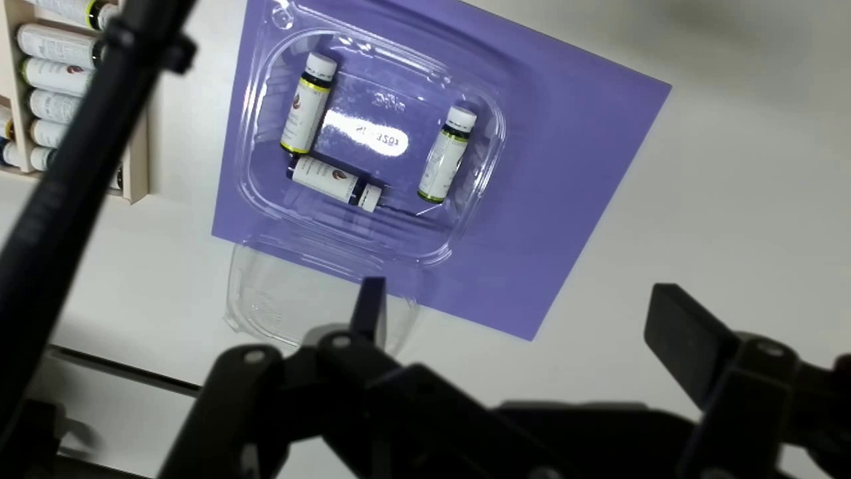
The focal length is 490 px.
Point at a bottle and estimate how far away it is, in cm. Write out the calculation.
Location: (314, 82)
Opposite edges: (293, 153), (324, 56)
Span in pixels = √((324 − 293)² + (153 − 56)²) = 102 px
Real span ≈ 7.9 cm
Distance from the camera = focal length × real span / span in pixels = 490 × 7.9 / 102 = 38.0 cm
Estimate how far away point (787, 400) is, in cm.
9.0
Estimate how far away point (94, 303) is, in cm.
50.0
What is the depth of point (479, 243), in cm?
44.8
